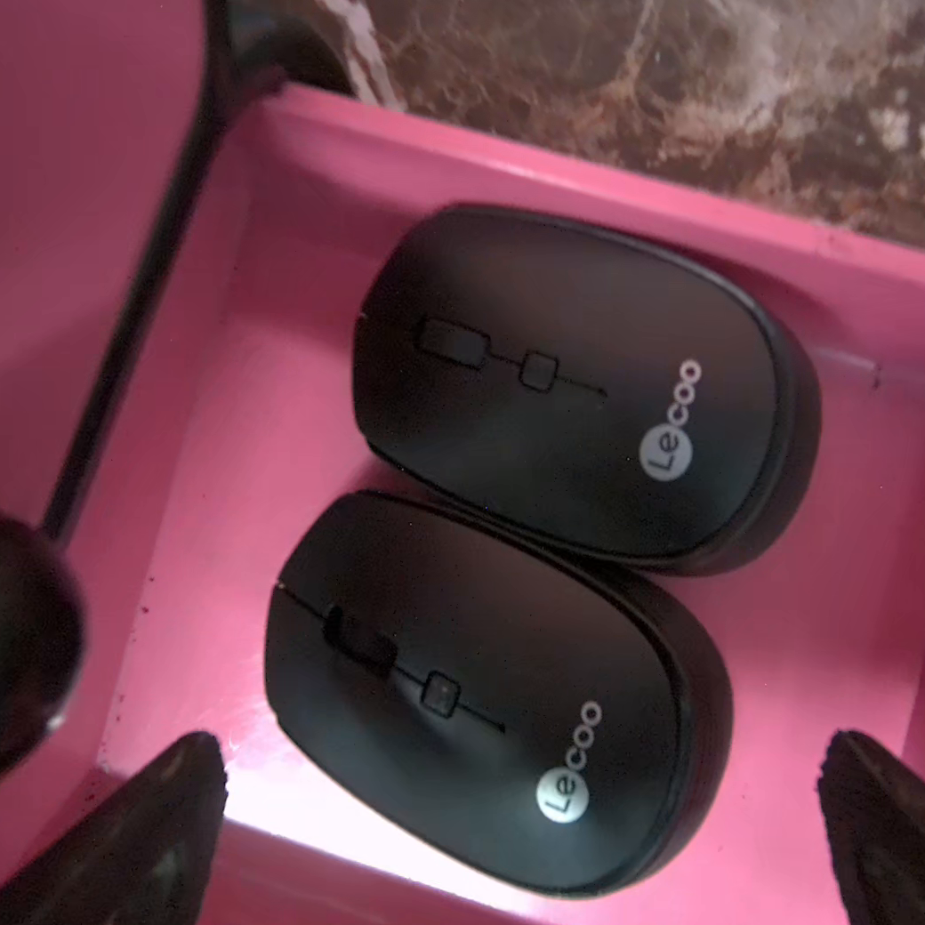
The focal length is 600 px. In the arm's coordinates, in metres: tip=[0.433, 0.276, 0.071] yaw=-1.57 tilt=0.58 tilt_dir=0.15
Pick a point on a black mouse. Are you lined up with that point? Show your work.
Black mouse: pixel (504, 690)
Where the gripper would land: (526, 736)
Error right in the picture ≈ -0.004 m
Error up in the picture ≈ 0.007 m
Picture right, in the arm's axes = (cos(yaw), sin(yaw)) = (cos(-1.57), sin(-1.57)) = (0.001, -1.000)
Picture up, in the arm's axes = (-sin(yaw), cos(yaw)) = (1.000, 0.001)
Move = error right × picture right + error up × picture up = -0.004 × (0.001, -1.000) + 0.007 × (1.000, 0.001) = (0.007, 0.004) m
New position = tip + move = (0.433, 0.276) + (0.007, 0.004) = (0.440, 0.280) m
Distance to move = √(0.007² + 0.004²) = 0.008 m
Lined up (within 0.02 m)? 0.008 < 0.02, so yes
